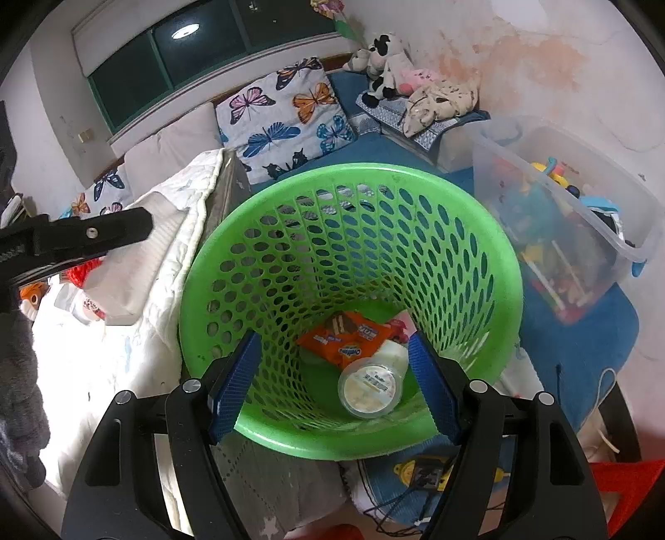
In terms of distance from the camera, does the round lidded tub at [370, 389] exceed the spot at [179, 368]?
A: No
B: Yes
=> B
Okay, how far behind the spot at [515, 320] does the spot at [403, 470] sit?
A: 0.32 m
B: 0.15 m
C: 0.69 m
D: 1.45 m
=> B
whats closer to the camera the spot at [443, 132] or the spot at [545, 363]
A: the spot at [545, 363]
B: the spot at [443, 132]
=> A
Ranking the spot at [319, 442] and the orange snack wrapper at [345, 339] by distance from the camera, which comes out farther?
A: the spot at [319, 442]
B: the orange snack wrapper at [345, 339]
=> B
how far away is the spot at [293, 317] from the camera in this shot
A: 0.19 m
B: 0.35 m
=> B
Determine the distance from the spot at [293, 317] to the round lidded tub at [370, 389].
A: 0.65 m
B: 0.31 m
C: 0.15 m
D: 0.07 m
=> C
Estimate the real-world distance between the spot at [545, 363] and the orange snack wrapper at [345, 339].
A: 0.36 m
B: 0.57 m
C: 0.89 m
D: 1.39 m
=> A
